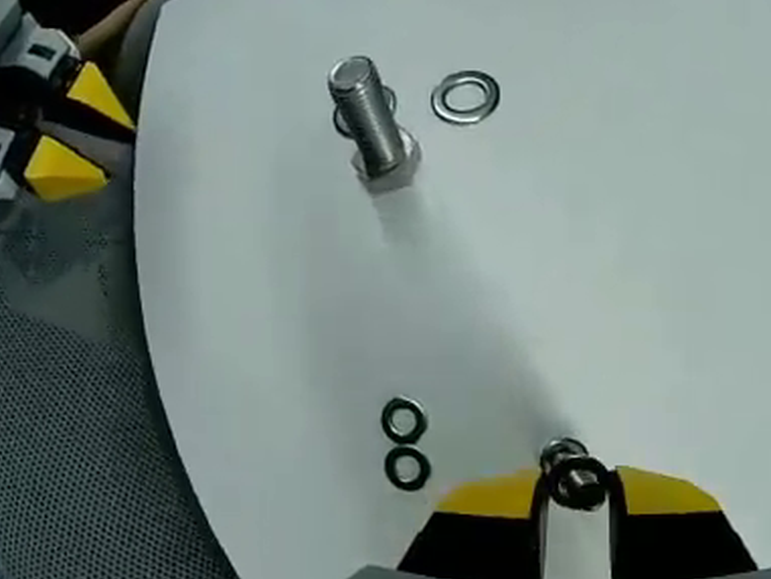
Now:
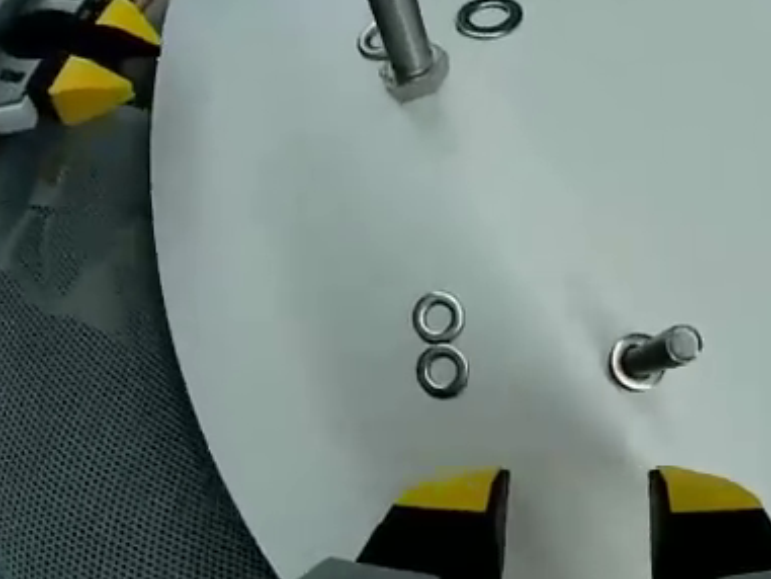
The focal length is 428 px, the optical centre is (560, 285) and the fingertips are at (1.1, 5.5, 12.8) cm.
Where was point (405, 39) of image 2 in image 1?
[376, 137]
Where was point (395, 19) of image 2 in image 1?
[365, 121]
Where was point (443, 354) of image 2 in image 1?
[408, 453]
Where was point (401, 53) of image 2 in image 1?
[373, 148]
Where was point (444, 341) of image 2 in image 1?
[410, 441]
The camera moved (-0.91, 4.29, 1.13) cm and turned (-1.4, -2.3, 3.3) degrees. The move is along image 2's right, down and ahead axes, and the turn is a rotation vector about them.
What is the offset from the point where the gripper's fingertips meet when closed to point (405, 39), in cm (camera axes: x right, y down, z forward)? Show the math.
Match in image 1: (376, 137)
Lens distortion: too large to triangulate
Estimated depth ~ 15.2 cm
Right of the camera ~ -6.6 cm
Down from the camera ~ -10.5 cm
From the fingertips = (right, down, depth) - fingertips = (-6.6, -10.5, 15.2) - (1.1, 5.5, 12.8) = (-7.7, -16.0, 2.4) cm
Between the fingers? no
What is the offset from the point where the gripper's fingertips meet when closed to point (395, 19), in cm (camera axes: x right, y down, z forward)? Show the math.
Match in image 1: (365, 121)
Lens distortion: too large to triangulate
Estimated depth ~ 14.0 cm
Right of the camera ~ -6.7 cm
Down from the camera ~ -10.8 cm
From the fingertips = (right, down, depth) - fingertips = (-6.7, -10.8, 14.0) - (1.1, 5.5, 12.8) = (-7.8, -16.3, 1.2) cm
Between the fingers? no
